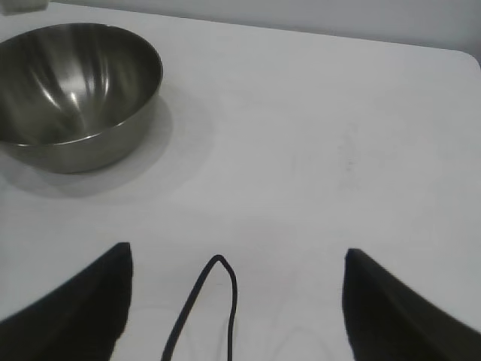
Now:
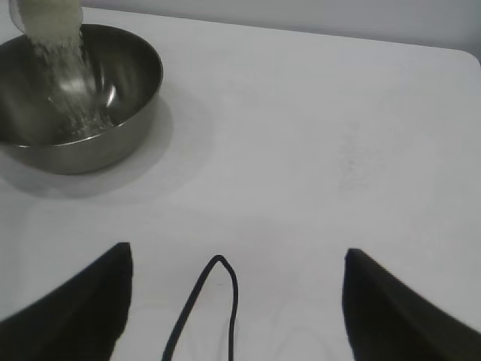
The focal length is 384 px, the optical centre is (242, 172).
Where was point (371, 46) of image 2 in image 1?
[371, 46]
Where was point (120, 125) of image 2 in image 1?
[120, 124]
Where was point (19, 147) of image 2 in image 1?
[17, 145]
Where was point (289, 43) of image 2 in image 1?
[289, 43]
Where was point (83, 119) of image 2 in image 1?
[83, 118]
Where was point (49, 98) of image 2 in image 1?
[49, 96]
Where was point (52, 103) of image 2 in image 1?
[52, 102]
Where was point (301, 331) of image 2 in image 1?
[300, 331]
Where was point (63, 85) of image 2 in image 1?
[63, 84]
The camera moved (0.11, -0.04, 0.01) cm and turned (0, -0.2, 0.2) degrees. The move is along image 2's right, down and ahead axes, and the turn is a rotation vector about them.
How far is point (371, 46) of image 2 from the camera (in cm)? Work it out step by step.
In image 1: (371, 46)
Lens distortion: small
Corrected for the turn = (371, 46) rotated by (0, 0.2, -0.2) degrees = (372, 45)
Disparity in x = 372 - 371 = 1 px, too small to triangulate
Depth by eye ≈ 64.6 cm
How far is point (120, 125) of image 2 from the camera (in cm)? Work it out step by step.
In image 1: (120, 124)
Lens distortion: small
Corrected for the turn = (120, 124) rotated by (0, 0.2, -0.2) degrees = (121, 124)
Disparity in x = 121 - 120 = 1 px, too small to triangulate
Depth by eye ≈ 35.5 cm
